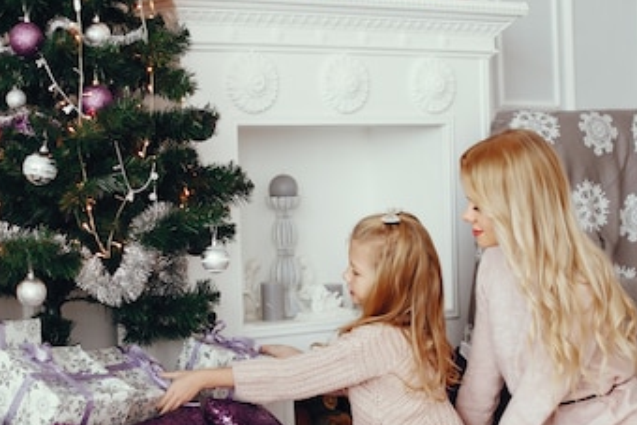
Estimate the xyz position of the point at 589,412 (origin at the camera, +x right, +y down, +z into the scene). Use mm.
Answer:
(553, 410, 2931)

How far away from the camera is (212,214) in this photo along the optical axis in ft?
10.2

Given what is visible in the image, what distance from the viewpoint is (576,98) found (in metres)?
4.88

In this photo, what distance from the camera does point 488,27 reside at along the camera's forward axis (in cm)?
409

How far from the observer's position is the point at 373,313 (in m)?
3.09

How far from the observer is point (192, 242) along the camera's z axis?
10.5ft

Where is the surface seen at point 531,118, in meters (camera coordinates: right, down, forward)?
(0.58, -0.26, 3.94)

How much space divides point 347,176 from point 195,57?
3.04 ft

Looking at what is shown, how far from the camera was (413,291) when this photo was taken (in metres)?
3.07

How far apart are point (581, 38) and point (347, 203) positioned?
3.73 feet

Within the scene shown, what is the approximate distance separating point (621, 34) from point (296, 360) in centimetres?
248

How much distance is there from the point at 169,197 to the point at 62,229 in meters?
0.25

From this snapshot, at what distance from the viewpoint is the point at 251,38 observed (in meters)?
3.65

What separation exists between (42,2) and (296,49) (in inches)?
34.5

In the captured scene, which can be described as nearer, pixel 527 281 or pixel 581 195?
pixel 527 281

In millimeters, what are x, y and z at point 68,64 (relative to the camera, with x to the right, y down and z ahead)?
(-538, -319, 3077)

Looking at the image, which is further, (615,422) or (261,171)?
(261,171)

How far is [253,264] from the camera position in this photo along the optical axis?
4060 mm

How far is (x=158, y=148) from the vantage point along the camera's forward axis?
10.5ft

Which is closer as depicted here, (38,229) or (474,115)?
(38,229)

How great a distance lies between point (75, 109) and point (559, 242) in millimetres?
1057
